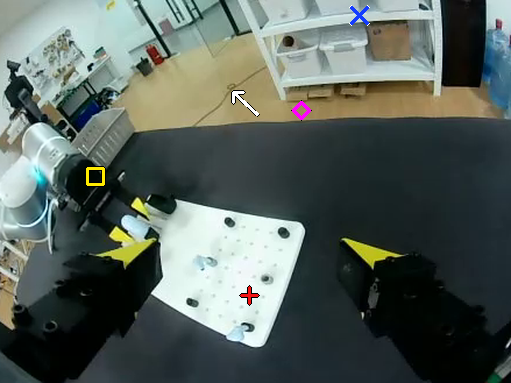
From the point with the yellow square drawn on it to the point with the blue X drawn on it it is 4.6 feet.
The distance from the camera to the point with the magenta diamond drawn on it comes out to 5.3 feet.
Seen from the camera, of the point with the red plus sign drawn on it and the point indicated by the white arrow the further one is the point indicated by the white arrow.
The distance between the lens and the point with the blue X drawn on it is 3.3 feet.
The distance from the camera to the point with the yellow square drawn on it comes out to 1.1 feet.
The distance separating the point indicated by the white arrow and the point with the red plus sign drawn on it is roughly 7.0 feet.
